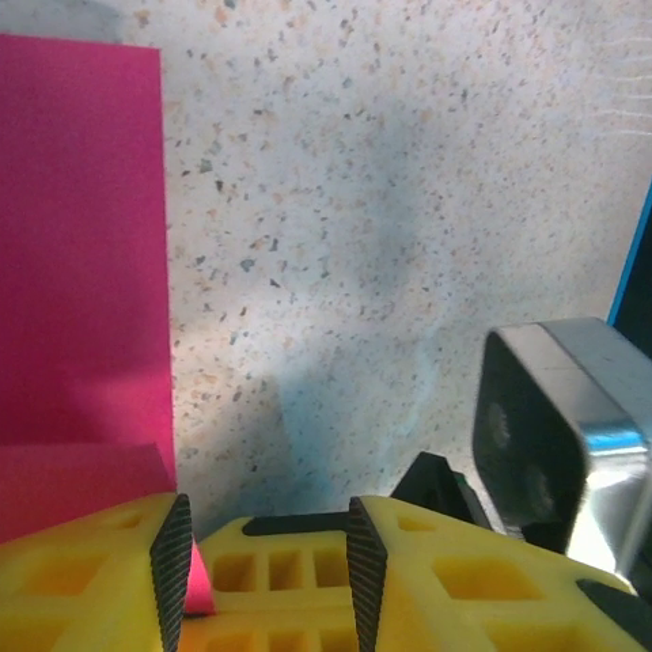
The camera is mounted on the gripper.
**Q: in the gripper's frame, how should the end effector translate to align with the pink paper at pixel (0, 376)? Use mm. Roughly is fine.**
left by 46 millimetres, up by 24 millimetres

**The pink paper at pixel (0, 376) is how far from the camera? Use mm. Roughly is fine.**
~89 millimetres

